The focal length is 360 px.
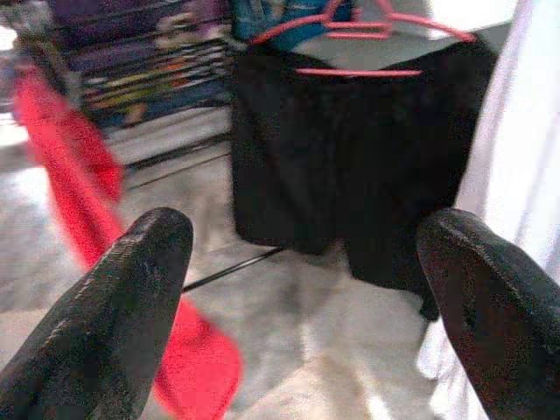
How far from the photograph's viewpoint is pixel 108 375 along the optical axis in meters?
0.062

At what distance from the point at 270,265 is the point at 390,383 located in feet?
1.403

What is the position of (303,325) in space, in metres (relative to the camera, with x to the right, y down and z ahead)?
(0.050, 0.291, 0.888)

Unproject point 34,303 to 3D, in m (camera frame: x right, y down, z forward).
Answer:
(-0.707, 0.268, 1.009)

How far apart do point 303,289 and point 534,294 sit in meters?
0.919

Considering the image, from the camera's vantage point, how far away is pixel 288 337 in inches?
34.41

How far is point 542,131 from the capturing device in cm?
28.9

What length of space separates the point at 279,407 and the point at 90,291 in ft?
2.700

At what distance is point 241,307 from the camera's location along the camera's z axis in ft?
3.084

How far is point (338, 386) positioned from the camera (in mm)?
787

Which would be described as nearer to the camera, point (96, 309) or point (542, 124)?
point (96, 309)

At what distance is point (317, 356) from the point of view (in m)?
0.836

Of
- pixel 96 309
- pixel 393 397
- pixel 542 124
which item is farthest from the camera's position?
pixel 393 397

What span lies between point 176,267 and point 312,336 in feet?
2.760

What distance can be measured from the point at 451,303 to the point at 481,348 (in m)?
0.013

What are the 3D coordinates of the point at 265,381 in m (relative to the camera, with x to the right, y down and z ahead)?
(-0.040, 0.393, 0.812)

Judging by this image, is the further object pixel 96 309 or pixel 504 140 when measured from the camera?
pixel 504 140

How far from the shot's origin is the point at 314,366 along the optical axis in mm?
822

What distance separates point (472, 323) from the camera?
0.244ft

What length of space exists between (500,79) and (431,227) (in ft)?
0.899

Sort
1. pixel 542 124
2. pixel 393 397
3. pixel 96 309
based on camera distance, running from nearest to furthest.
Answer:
pixel 96 309 < pixel 542 124 < pixel 393 397

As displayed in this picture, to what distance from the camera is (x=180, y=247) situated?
0.091 m
